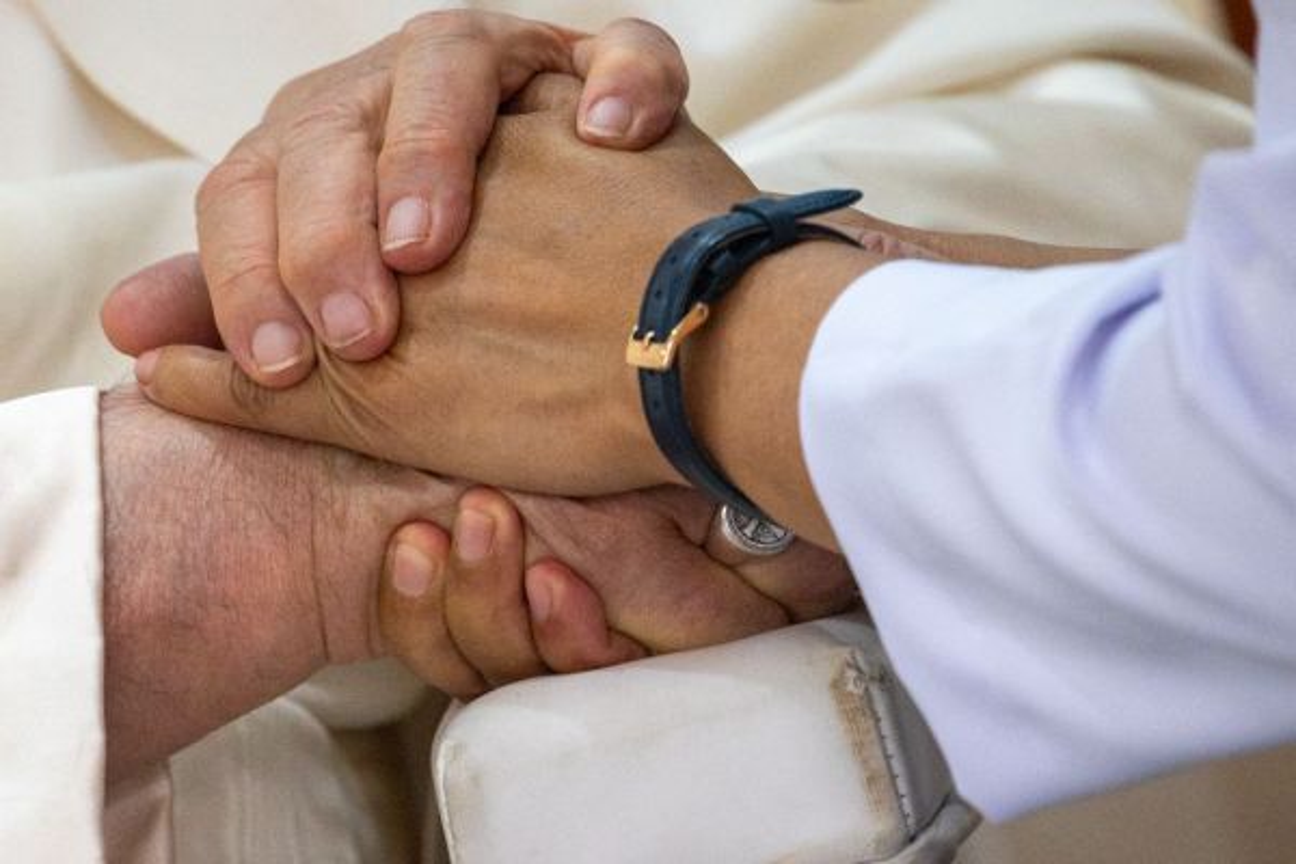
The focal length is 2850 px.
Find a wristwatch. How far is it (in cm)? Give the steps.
Pixel: (696, 303)
Endpoints: (662, 450), (757, 199)
Size in pixels = √((757 - 662)² + (450 - 199)²) = 268 px
Real size ≈ 4.8 cm
Distance from the camera = focal length × real size / size in pixels = 2850 × 4.8 / 268 = 51.0 cm
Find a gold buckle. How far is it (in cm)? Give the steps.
Pixel: (664, 348)
Endpoints: (629, 363), (709, 309)
Size in pixels = √((709 - 629)² + (363 - 309)²) = 97 px
Real size ≈ 1.7 cm
Distance from the camera = focal length × real size / size in pixels = 2850 × 1.7 / 97 = 49.9 cm
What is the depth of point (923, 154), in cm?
71.0
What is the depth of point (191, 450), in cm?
58.1
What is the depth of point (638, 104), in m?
0.58
